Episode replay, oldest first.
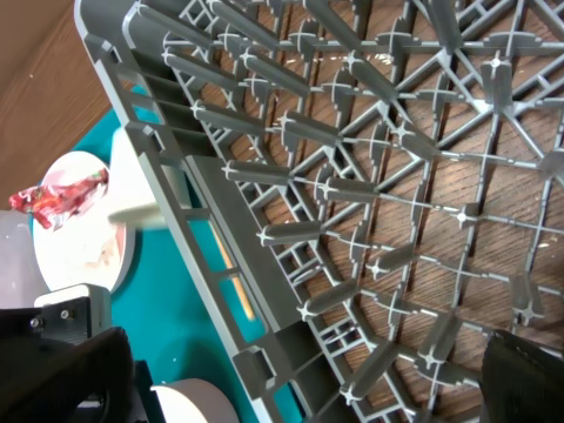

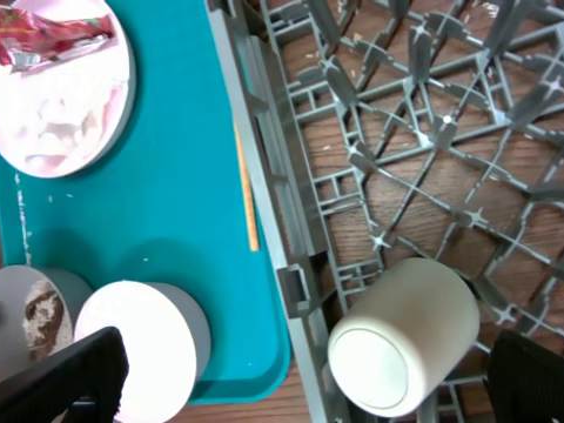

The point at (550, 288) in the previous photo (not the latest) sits 9 inches from the camera.
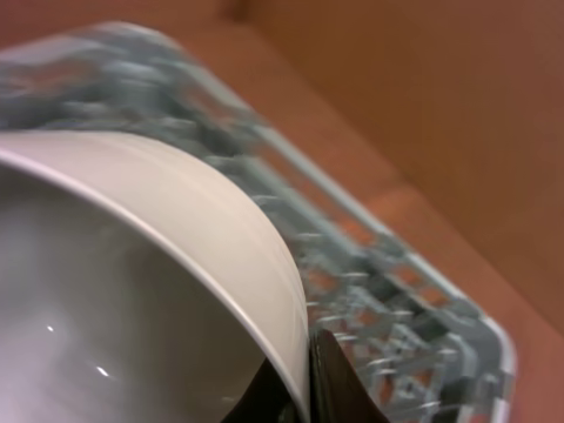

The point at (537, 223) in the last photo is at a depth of 18 inches.
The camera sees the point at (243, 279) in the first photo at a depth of 11 inches.
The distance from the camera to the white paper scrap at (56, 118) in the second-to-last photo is 15 inches.
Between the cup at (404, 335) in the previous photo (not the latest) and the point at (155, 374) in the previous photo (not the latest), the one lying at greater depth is the point at (155, 374) in the previous photo (not the latest).
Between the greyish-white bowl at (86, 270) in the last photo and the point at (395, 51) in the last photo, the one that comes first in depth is the greyish-white bowl at (86, 270) in the last photo.
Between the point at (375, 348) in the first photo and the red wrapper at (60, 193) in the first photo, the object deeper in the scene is the red wrapper at (60, 193) in the first photo.
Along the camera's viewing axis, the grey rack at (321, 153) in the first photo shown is 12 inches out.
